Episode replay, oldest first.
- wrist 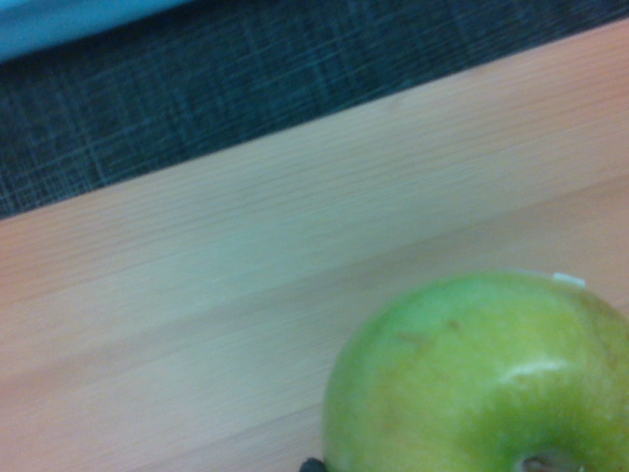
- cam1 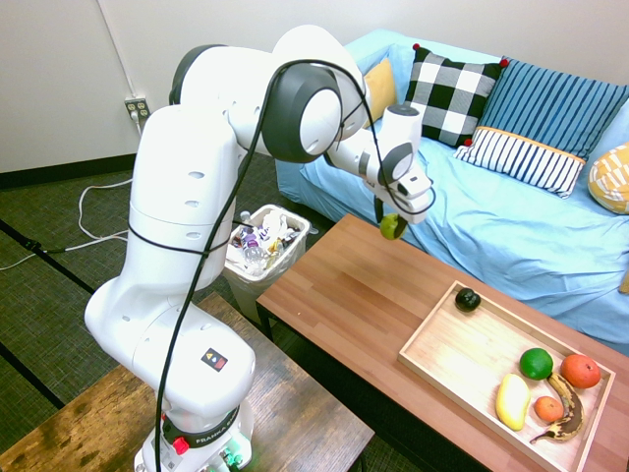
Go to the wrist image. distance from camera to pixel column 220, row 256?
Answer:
0.265 m
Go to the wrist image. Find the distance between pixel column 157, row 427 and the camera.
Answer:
0.264 m
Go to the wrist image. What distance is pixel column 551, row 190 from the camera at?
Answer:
0.270 m
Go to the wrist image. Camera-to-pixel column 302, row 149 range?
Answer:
0.268 m
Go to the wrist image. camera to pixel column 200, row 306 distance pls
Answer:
0.264 m
